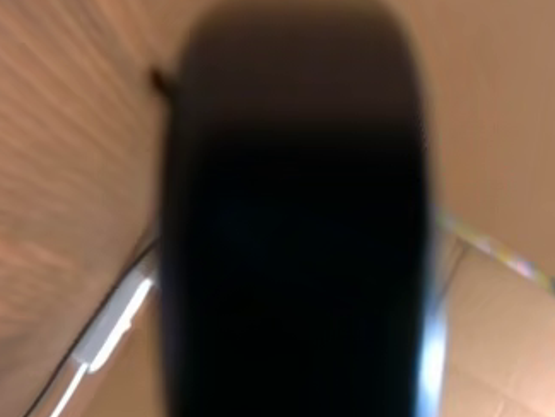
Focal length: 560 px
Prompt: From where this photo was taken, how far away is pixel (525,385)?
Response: I'd say 101.2cm.

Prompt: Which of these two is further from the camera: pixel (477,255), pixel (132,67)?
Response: Pixel (477,255) sits farther back.

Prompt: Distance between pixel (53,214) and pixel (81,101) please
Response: That's roughly 7.5cm.

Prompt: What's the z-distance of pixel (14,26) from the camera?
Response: Close to 17.2cm.

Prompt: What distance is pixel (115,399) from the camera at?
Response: Around 95.6cm.

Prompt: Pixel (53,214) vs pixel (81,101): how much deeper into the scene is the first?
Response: About 4.7cm further away.

